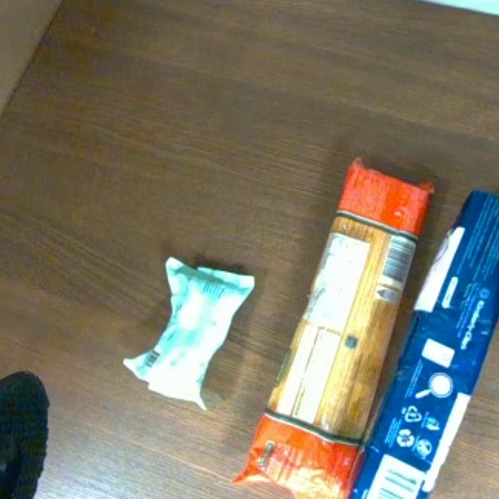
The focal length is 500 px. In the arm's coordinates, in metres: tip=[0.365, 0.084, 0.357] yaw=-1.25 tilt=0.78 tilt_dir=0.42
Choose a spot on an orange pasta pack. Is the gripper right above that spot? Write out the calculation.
Orange pasta pack: at (314, 419)
Going straight down, the gripper lands at: (363, 389)
Offset right in the image: about -0.040 m
Offset up in the image: about -0.024 m
Image right, in the arm's axes = (cos(yaw), sin(yaw)) = (cos(-1.25), sin(-1.25)) = (0.315, -0.949)
Image up, in the arm's axes = (-sin(yaw), cos(yaw)) = (0.949, 0.315)
Move = offset right * image right + offset up * image up = -0.040 * (0.315, -0.949) + (-0.024) * (0.949, 0.315) = (-0.035, 0.030) m
Goal = tip + move = (0.365, 0.084) + (-0.035, 0.030) = (0.330, 0.114) m
Length of the move = sqrt((-0.035)^2 + 0.030^2) = 0.046 m
Lined up (within 0.02 m)? 0.046 >= 0.02, so no
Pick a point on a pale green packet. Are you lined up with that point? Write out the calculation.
Pale green packet: at (208, 291)
Going straight down, the gripper lands at: (363, 389)
Offset right in the image: about -0.137 m
Offset up in the image: about 0.082 m
Image right, in the arm's axes = (cos(yaw), sin(yaw)) = (cos(-1.25), sin(-1.25)) = (0.315, -0.949)
Image up, in the arm's axes = (-sin(yaw), cos(yaw)) = (0.949, 0.315)
Move = offset right * image right + offset up * image up = -0.137 * (0.315, -0.949) + 0.082 * (0.949, 0.315) = (0.035, 0.156) m
Goal = tip + move = (0.365, 0.084) + (0.035, 0.156) = (0.400, 0.240) m
Length of the move = sqrt(0.035^2 + 0.156^2) = 0.160 m
Lined up (within 0.02 m)? 0.160 >= 0.02, so no
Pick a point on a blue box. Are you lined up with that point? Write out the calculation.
Blue box: at (465, 285)
Going straight down, the gripper lands at: (363, 389)
Offset right in the image: about 0.082 m
Offset up in the image: about 0.078 m
Image right, in the arm's axes = (cos(yaw), sin(yaw)) = (cos(-1.25), sin(-1.25)) = (0.315, -0.949)
Image up, in the arm's axes = (-sin(yaw), cos(yaw)) = (0.949, 0.315)
Move = offset right * image right + offset up * image up = 0.082 * (0.315, -0.949) + 0.078 * (0.949, 0.315) = (0.100, -0.053) m
Goal = tip + move = (0.365, 0.084) + (0.100, -0.053) = (0.465, 0.031) m
Length of the move = sqrt(0.100^2 + (-0.053)^2) = 0.113 m
Lined up (within 0.02 m)? 0.113 >= 0.02, so no
